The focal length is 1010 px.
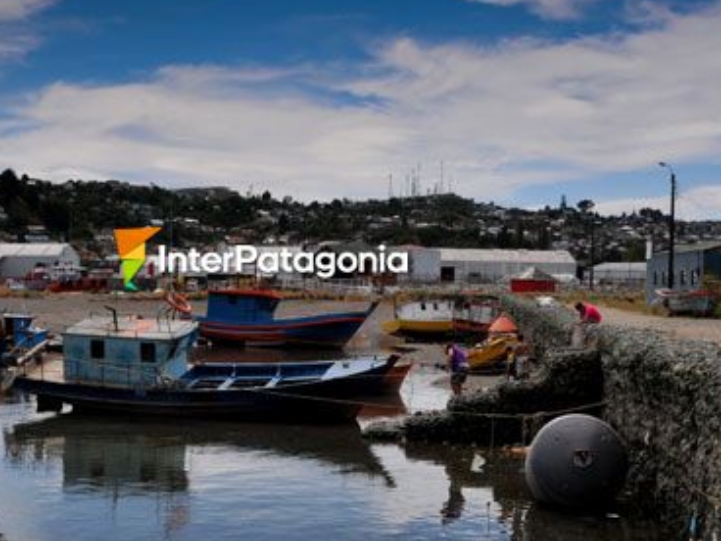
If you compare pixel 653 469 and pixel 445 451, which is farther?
pixel 445 451

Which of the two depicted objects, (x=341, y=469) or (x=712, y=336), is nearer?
(x=341, y=469)

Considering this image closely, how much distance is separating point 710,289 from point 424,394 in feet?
65.9

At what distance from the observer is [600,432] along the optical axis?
1612cm

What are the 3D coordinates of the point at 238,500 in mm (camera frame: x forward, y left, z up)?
(17678, 2171, -4064)

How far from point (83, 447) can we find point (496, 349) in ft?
51.4

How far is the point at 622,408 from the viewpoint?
18.4m

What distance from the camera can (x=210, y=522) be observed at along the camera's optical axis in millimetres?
16022

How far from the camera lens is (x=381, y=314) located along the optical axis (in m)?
63.4

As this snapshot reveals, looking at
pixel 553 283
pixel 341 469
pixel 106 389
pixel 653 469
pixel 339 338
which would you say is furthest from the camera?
pixel 553 283

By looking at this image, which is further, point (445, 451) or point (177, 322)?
point (177, 322)

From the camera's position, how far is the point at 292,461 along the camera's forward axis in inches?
839

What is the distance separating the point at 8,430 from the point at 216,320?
23023mm

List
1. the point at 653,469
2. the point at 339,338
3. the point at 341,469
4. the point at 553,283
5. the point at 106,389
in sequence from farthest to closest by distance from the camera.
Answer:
the point at 553,283
the point at 339,338
the point at 106,389
the point at 341,469
the point at 653,469

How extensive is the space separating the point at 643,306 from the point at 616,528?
37670 millimetres

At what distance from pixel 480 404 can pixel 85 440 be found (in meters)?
9.45

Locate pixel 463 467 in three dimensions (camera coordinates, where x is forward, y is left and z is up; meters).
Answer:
(20.15, -1.99, -3.88)

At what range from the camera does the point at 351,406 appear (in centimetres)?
2610

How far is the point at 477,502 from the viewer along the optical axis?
17.3 meters

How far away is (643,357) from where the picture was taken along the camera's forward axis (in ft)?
56.1

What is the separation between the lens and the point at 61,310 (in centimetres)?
6517

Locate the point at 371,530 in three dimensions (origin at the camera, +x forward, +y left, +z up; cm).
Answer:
(1571, -15, -402)

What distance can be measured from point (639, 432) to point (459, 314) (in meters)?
32.2
